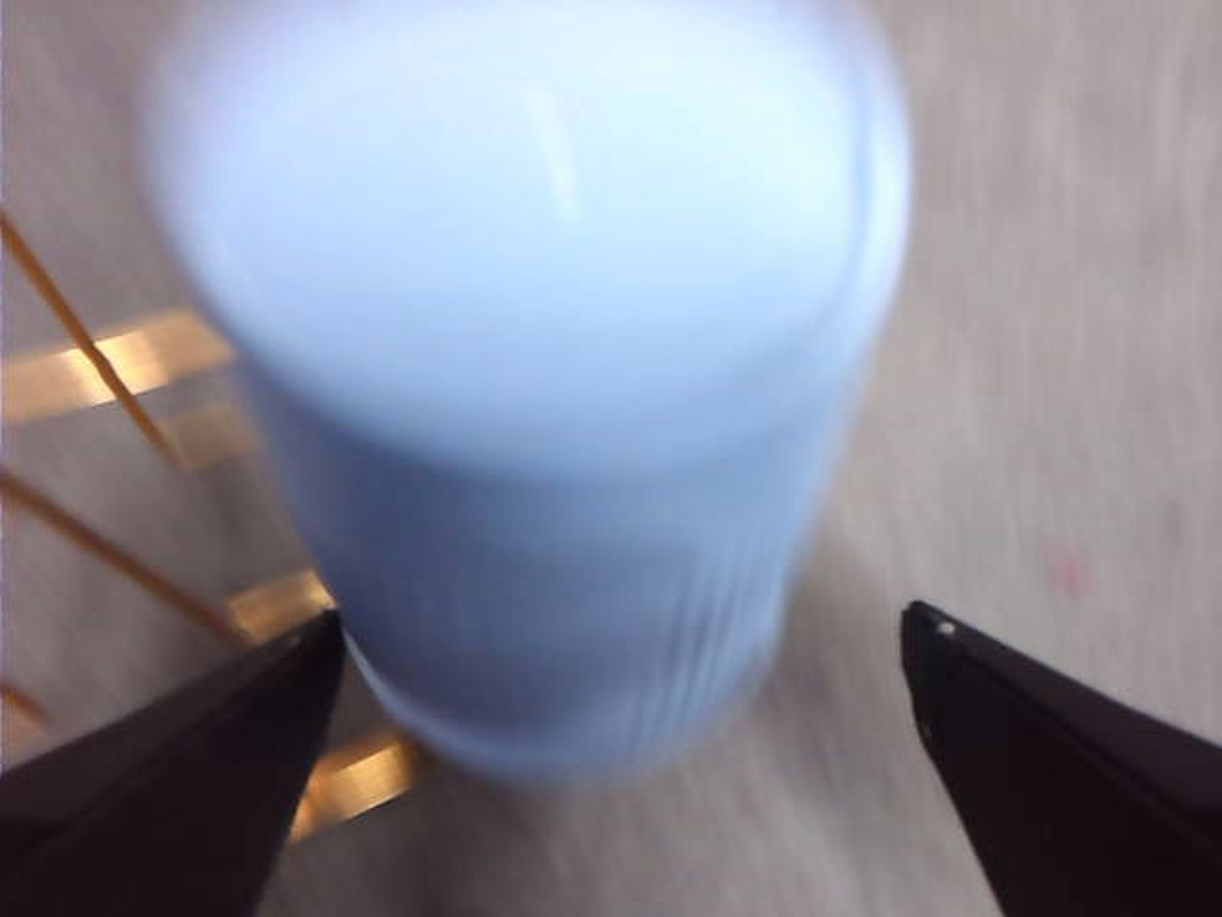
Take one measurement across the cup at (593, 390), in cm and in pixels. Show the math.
Actual size ≈ 17.8 cm
Endpoints: (243, 390), (856, 390)
Size in pixels = 856 − 243 = 613 px
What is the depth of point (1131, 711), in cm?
9.7
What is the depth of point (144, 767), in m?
0.086
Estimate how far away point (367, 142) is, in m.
0.241
